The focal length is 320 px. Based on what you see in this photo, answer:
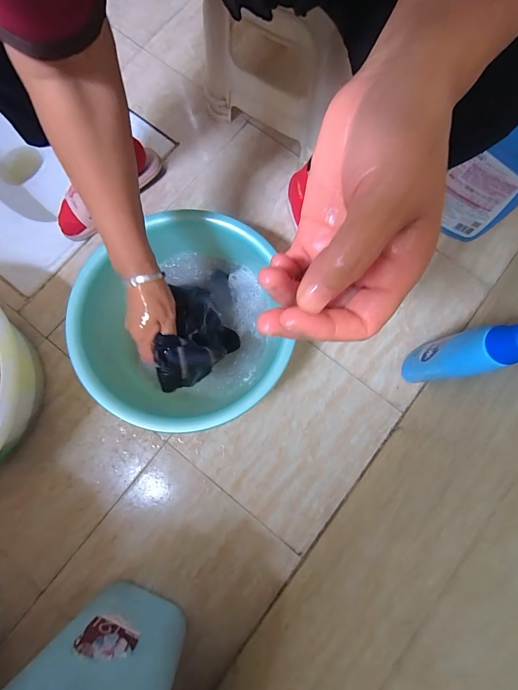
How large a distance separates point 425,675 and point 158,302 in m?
0.424

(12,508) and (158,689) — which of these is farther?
(12,508)

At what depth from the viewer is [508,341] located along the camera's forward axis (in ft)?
1.180

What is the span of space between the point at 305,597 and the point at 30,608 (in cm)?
43.9

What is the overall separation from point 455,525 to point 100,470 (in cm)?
53.5

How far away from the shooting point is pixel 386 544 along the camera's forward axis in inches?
14.90

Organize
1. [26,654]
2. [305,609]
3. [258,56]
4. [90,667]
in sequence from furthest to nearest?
[258,56] > [26,654] > [305,609] > [90,667]

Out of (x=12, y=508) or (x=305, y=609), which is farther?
(x=12, y=508)

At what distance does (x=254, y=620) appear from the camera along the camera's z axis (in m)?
0.516

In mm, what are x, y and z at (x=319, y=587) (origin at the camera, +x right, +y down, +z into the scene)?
(82, 330, 442)

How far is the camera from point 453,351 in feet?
1.460

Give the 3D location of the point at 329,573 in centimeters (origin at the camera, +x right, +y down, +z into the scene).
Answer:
(9.6, 31.2, 44.3)

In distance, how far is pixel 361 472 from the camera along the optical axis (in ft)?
1.830

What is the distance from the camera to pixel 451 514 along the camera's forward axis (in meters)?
0.329

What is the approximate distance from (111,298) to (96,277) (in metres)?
0.039

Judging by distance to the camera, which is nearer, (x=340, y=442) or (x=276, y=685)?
(x=276, y=685)

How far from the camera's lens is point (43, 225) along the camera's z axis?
2.135ft

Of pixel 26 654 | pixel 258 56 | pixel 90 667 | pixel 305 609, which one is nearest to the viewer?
pixel 90 667

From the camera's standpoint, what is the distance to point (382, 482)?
0.472 m

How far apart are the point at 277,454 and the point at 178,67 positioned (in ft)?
2.762

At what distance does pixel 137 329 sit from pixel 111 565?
1.350 ft

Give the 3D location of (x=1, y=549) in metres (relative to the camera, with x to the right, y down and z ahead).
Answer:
(-0.435, 0.346, 0.552)

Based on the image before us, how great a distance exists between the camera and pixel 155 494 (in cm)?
55.8
